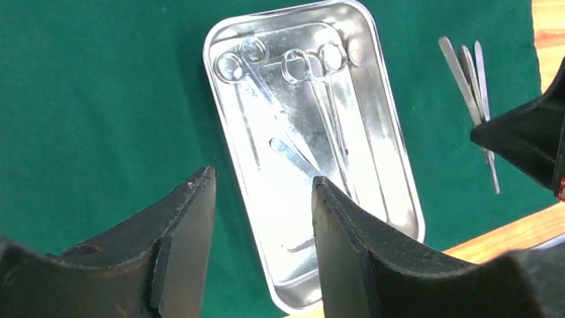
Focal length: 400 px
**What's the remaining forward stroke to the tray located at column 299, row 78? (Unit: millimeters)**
Projected onto the approach axis, the distance from the fingertips to the tray located at column 299, row 78 comes to 194 millimeters.

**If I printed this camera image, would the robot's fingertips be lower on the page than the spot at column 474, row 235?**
No.

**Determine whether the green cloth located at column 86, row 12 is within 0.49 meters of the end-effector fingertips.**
yes

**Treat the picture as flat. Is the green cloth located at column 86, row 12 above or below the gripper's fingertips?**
In the picture, the green cloth located at column 86, row 12 is above the gripper's fingertips.

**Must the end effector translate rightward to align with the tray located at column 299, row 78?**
yes

